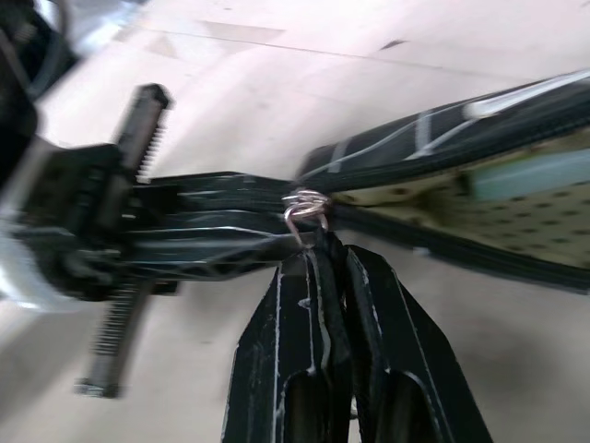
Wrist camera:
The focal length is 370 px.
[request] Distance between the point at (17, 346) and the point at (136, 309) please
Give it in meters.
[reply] 0.16 meters
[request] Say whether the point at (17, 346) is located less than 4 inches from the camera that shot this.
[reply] no
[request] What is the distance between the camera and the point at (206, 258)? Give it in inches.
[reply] 4 inches
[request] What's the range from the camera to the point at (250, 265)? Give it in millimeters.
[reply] 113 millimeters
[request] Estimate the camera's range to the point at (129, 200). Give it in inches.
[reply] 5 inches
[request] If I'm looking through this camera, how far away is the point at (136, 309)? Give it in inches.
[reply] 5 inches
